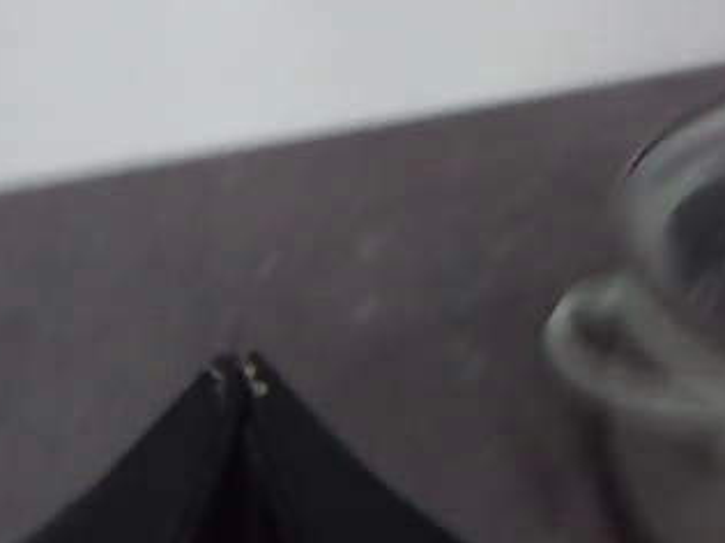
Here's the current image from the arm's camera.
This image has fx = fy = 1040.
Operator: Which sits in front relative to the camera, the spot at pixel (443, 104) or the spot at pixel (664, 233)?
Robot: Of the spot at pixel (443, 104) and the spot at pixel (664, 233), the shallower in depth is the spot at pixel (664, 233).
Operator: Is the spot at pixel (449, 10) more than 0.4 m from where the picture was taken? Yes or no?
Robot: Yes.
Operator: What's the distance from my viewpoint to the spot at pixel (475, 157)? Roughly is fine.
Robot: Measured from the camera, the spot at pixel (475, 157) is 0.77 m away.
Operator: How distant is the spot at pixel (443, 104) from the spot at pixel (309, 159)? Roughly is fine.
Robot: Going straight from the spot at pixel (309, 159) to the spot at pixel (443, 104) covers 0.13 m.
Operator: Depth to the spot at pixel (664, 54), please. Roughly is fine.
Robot: In camera coordinates, the spot at pixel (664, 54) has a depth of 0.88 m.
Operator: From where this photo was taken, how far away is the spot at pixel (677, 93)? Roughly is fine.
Robot: As far as I can tell, the spot at pixel (677, 93) is 0.84 m from the camera.
Operator: In this picture, how far from the camera is the spot at pixel (309, 159)? Roughly is fine.
Robot: The image puts the spot at pixel (309, 159) at a depth of 0.80 m.
